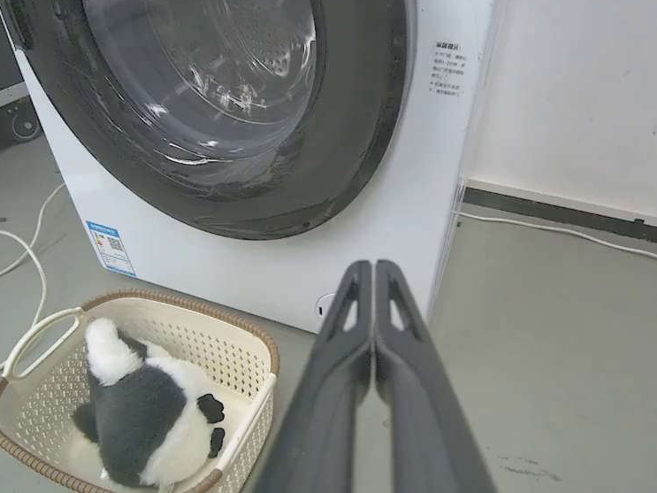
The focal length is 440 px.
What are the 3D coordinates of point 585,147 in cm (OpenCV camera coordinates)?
(53.9, -21.0, 88.2)

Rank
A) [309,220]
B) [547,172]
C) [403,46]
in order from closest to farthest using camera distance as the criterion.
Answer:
[403,46], [309,220], [547,172]

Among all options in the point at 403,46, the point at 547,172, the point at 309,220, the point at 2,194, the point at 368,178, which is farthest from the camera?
the point at 2,194

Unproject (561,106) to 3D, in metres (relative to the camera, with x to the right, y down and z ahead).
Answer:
(0.469, -0.284, 0.860)

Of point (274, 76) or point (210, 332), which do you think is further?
point (210, 332)

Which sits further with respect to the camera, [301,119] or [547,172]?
[547,172]

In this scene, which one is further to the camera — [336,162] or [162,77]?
[162,77]

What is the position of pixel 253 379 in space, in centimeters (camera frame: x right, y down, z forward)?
(-10.6, 18.8, 62.3)

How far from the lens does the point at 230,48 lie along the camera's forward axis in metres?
0.55

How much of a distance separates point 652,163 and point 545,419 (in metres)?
0.59

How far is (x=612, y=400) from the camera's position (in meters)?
0.64

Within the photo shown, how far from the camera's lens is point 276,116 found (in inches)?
22.23

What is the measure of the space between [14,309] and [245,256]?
0.48 m

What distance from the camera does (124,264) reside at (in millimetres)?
816

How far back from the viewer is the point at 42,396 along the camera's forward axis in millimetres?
569

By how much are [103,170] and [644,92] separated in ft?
3.12

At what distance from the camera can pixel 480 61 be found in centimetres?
40.7

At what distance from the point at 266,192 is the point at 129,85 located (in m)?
0.24

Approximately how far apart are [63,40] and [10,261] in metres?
0.56

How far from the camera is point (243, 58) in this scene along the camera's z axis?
551 millimetres

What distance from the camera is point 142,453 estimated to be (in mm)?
506

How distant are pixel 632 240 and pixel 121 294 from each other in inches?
40.56

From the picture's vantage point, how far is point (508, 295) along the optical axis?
32.59 inches
